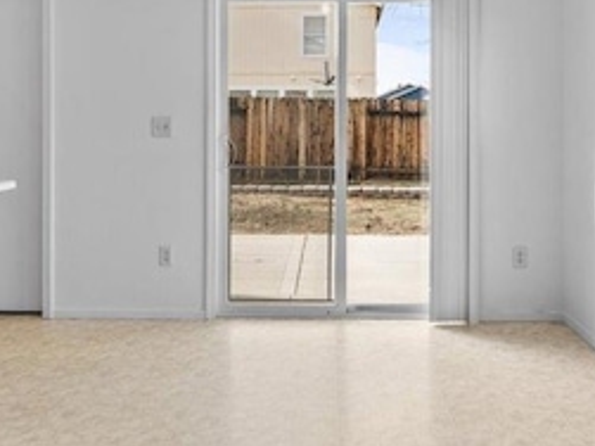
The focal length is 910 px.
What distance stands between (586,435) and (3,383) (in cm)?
250

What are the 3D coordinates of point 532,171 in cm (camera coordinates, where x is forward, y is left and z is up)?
(534, -139, 30)

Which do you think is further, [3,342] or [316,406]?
[3,342]

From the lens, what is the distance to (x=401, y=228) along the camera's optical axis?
560 centimetres

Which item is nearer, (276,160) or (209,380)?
(209,380)

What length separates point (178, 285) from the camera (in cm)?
549

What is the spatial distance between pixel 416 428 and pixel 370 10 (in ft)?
9.18

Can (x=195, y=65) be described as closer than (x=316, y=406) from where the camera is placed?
No

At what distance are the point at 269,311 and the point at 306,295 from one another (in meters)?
0.25

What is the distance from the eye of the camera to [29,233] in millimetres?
5580

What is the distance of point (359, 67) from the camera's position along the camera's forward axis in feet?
17.8

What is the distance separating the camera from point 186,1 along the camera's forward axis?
5.32m

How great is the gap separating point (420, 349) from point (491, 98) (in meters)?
1.57

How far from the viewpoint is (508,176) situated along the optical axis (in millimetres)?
5348

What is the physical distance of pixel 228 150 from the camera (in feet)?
17.9

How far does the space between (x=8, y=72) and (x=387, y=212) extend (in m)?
2.44

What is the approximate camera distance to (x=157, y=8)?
5.33m

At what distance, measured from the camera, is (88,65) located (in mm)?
5371

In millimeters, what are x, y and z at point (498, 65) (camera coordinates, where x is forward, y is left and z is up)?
(5277, -1185, 928)

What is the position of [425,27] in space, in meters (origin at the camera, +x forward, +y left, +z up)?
(5.42, -0.77, 1.18)

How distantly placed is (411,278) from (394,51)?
1405mm
